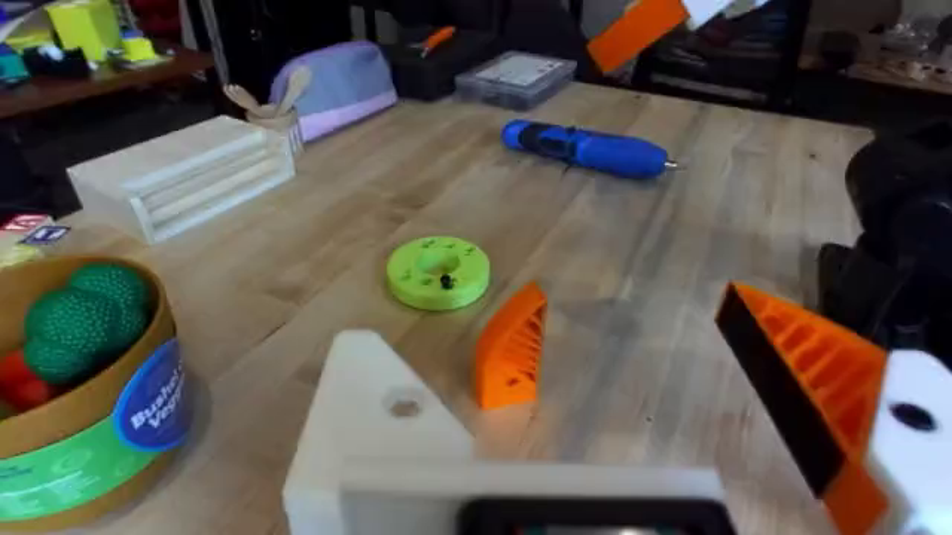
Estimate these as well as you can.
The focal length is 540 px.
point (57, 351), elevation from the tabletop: 0.089 meters.
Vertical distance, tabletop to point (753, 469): 0.000 meters.
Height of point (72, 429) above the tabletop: 0.080 meters.
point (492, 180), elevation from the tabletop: 0.000 meters.
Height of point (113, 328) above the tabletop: 0.089 meters.
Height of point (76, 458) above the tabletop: 0.062 meters.
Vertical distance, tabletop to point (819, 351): 0.216 meters.
